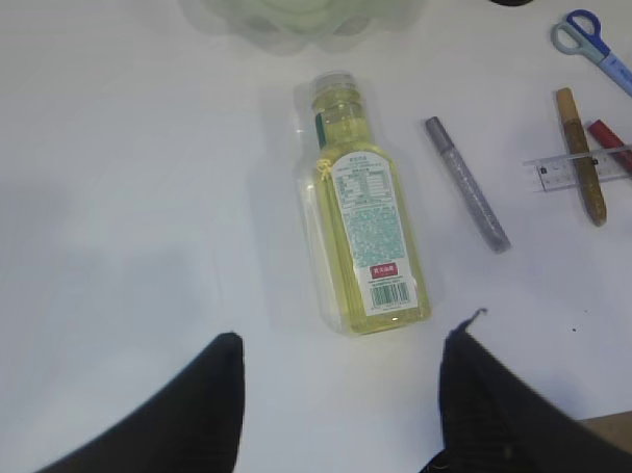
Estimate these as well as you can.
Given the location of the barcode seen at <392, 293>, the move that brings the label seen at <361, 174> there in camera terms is 2 cm right, 8 cm down and 2 cm back.
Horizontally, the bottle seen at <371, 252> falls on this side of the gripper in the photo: right
